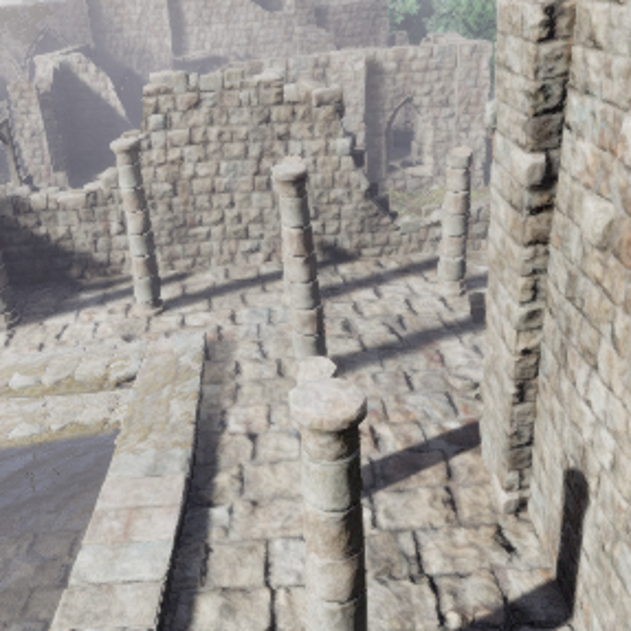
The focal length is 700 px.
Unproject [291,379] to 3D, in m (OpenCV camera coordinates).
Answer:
(-0.50, 1.22, 13.31)

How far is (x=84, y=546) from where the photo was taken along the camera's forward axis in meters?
9.05

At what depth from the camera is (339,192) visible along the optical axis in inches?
712

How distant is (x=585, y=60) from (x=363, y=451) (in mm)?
6564

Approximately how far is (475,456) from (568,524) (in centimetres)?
285

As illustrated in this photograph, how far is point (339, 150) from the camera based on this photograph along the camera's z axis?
57.6 feet

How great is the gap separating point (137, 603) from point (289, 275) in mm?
6095

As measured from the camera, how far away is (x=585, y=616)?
7944mm

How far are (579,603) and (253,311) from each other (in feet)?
31.9

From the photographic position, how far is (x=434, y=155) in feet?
99.0

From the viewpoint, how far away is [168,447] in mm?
10972

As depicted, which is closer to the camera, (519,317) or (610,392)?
(610,392)

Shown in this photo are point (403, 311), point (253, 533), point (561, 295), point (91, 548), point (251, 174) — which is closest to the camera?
point (561, 295)

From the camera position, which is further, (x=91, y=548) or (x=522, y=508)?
(x=522, y=508)

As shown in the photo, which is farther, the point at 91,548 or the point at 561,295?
the point at 91,548

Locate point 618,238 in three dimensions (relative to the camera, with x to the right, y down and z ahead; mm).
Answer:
(2719, -688, 6573)

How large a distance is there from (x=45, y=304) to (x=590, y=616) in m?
14.0

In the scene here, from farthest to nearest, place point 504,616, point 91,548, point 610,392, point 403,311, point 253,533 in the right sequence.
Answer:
point 403,311 > point 253,533 > point 91,548 > point 504,616 > point 610,392

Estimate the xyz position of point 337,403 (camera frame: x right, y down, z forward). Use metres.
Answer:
(0.15, 0.68, 5.42)

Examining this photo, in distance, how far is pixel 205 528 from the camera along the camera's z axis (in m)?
9.76

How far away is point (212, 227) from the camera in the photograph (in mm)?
18219

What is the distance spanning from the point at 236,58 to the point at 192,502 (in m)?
41.4

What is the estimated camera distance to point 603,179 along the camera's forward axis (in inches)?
268
